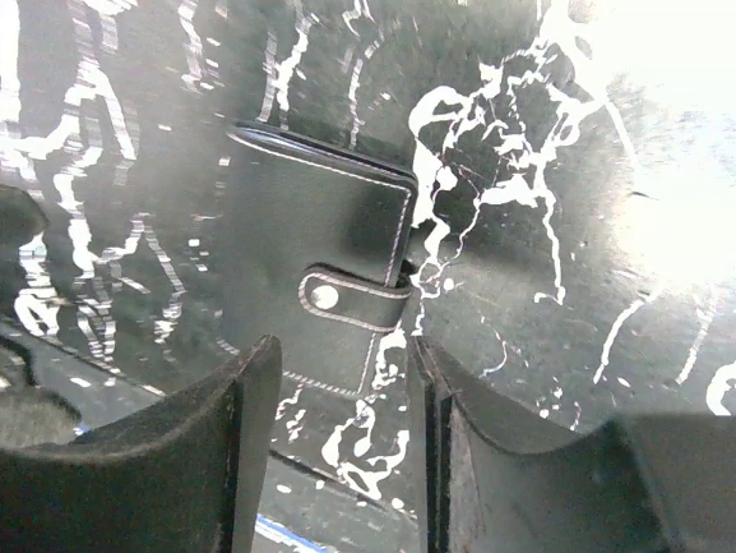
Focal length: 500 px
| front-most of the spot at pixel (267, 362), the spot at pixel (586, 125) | The spot at pixel (267, 362) |
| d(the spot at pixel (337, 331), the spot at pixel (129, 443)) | 14.0 centimeters |
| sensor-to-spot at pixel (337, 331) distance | 20.7 centimeters |
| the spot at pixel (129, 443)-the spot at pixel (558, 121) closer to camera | The spot at pixel (129, 443) |
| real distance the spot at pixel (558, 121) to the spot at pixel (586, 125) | 0.9 centimeters |
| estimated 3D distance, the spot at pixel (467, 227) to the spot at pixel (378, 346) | 6.2 centimeters |
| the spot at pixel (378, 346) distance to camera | 21.1 centimeters |
